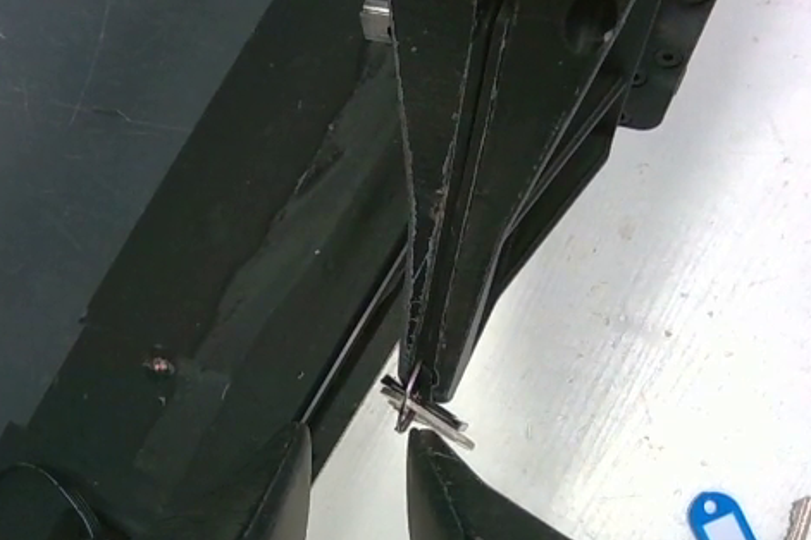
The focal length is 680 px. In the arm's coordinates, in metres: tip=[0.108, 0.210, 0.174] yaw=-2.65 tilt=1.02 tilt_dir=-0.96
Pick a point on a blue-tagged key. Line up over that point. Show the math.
Blue-tagged key: pixel (715, 518)
Where the gripper would land: (428, 452)
Gap right in the image ~ 0.125 m
Gap up in the image ~ -0.029 m
Image right, in the arm's axes = (cos(yaw), sin(yaw)) = (cos(-2.65), sin(-2.65)) = (-0.882, -0.472)
Image up, in the arm's axes = (-sin(yaw), cos(yaw)) = (0.472, -0.882)
Move = gap right * image right + gap up * image up = 0.125 * (-0.882, -0.472) + (-0.029) * (0.472, -0.882) = (-0.124, -0.033) m
Goal = tip + move = (0.108, 0.210) + (-0.124, -0.033) = (-0.016, 0.177) m
Length of the move = sqrt((-0.124)**2 + (-0.033)**2) = 0.128 m
Lined up before moving (within 0.02 m)? 0.128 >= 0.02, so no
